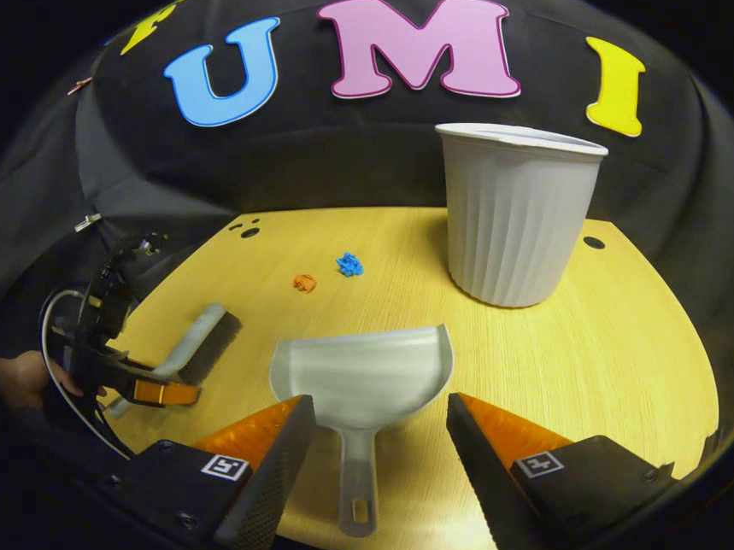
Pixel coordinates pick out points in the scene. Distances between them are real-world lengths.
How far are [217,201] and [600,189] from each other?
1.03 metres

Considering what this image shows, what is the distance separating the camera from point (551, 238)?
10.13 inches

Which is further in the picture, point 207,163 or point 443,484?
point 207,163

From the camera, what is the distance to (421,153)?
0.53 metres

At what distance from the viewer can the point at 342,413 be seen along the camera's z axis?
0.24 meters

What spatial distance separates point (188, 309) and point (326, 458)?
15.04 inches

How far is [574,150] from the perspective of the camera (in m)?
0.18

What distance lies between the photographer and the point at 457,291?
378 mm

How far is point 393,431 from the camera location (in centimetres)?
22.0

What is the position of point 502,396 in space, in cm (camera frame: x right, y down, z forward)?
(13.8, 14.2, 23.0)

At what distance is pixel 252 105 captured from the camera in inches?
18.66

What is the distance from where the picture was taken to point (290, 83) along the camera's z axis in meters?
0.44

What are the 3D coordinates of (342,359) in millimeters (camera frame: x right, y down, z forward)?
(-29, 111, 300)

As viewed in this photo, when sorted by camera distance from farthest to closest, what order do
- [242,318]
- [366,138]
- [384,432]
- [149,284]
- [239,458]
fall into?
[149,284], [366,138], [242,318], [384,432], [239,458]

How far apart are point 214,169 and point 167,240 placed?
0.30m

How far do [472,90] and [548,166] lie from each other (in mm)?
355

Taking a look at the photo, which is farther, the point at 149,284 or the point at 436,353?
the point at 149,284
